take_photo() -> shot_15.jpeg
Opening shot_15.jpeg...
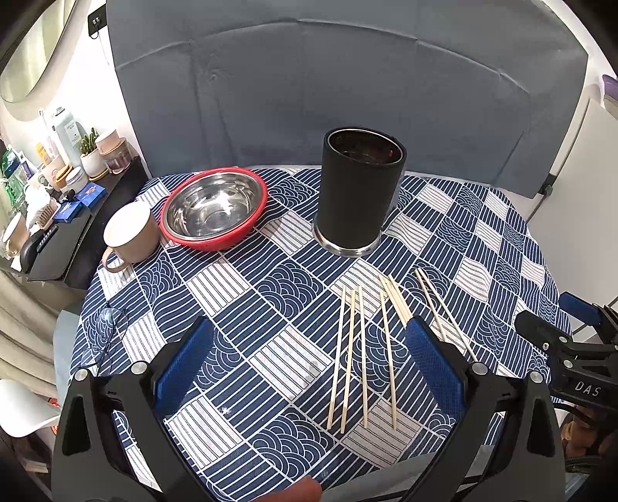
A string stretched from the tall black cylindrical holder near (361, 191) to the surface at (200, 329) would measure 238 millimeters.
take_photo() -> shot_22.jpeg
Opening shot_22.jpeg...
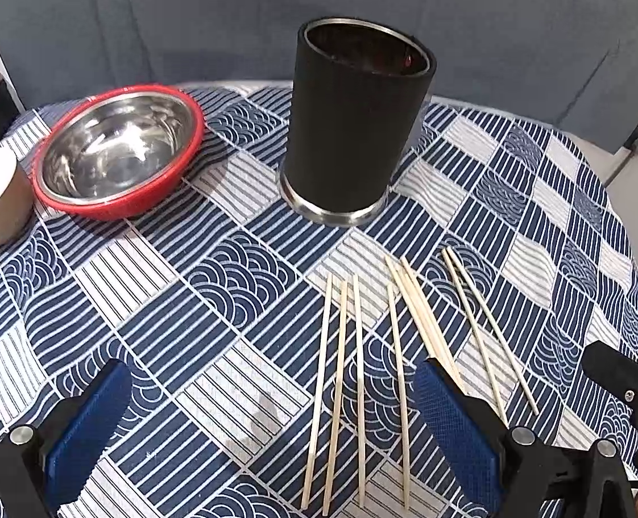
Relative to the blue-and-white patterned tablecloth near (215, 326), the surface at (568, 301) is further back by 73 millimeters.
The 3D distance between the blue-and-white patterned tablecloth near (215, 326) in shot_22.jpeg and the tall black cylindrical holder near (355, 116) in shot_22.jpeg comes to 193 millimeters.
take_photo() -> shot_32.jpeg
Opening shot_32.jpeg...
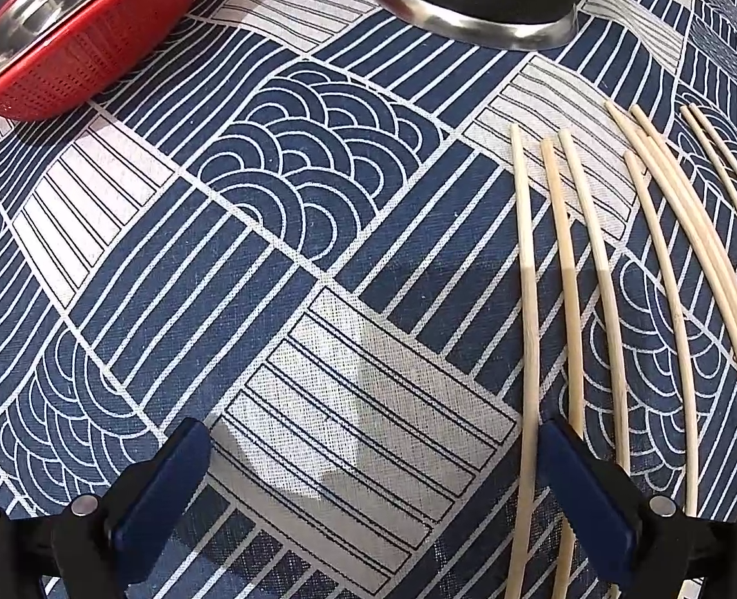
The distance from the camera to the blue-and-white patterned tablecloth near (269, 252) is 127 millimeters.
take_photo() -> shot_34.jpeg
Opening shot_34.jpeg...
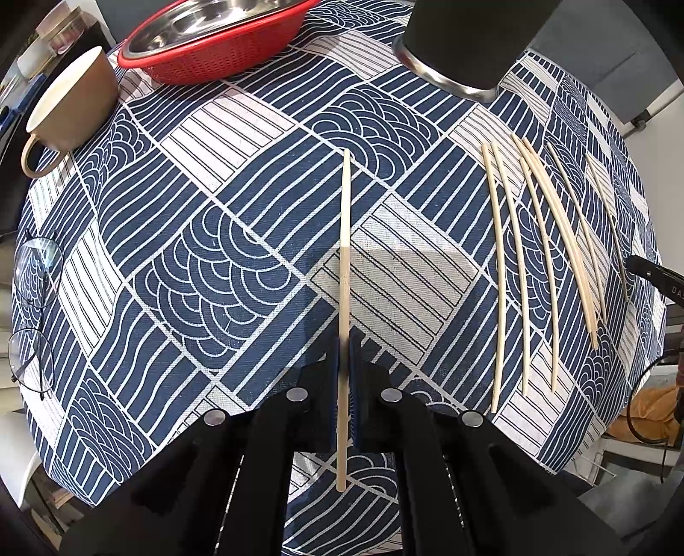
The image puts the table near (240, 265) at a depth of 134 millimeters.
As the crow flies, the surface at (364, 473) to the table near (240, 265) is 137 millimeters.
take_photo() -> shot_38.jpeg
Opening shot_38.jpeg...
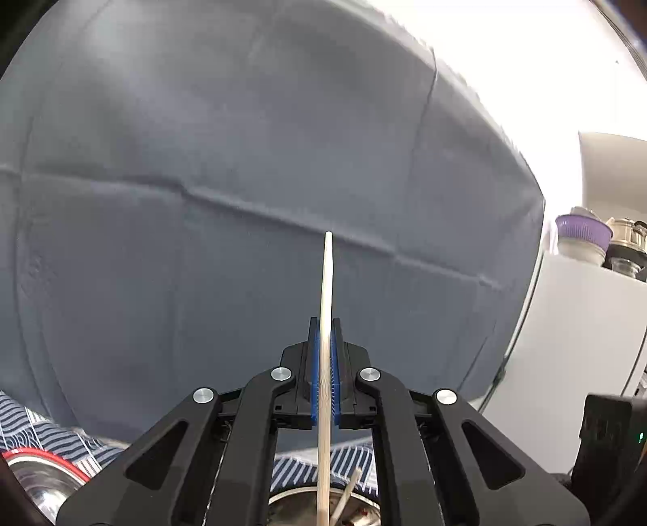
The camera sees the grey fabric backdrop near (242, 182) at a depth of 186 millimeters.
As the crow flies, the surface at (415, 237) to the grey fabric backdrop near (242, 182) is 197 millimeters.
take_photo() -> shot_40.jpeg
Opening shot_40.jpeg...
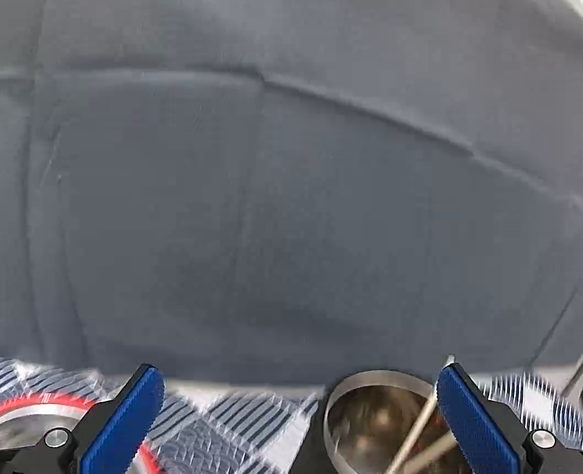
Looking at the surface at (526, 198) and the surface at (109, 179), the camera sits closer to the surface at (109, 179).
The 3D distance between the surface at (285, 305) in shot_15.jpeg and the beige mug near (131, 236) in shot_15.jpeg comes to 260 millimeters.
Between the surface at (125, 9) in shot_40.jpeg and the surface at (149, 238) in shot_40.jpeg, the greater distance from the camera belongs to the surface at (149, 238) in shot_40.jpeg.
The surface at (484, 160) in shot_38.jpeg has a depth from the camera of 316 millimeters.
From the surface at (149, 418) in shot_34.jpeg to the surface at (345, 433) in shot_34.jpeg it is 118 millimeters.
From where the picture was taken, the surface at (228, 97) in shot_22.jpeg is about 412 millimeters away.
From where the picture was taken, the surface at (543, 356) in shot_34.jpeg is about 145 millimeters away.
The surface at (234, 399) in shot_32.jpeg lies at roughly 115 millimeters from the camera.
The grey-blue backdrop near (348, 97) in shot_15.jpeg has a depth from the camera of 371 millimeters.
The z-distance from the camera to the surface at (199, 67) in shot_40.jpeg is 233 millimeters.
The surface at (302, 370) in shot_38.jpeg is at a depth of 81 millimeters.
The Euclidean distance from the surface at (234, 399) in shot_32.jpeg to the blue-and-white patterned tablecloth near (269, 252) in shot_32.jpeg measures 49 millimeters.
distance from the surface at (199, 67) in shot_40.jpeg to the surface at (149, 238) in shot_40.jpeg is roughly 148 millimeters
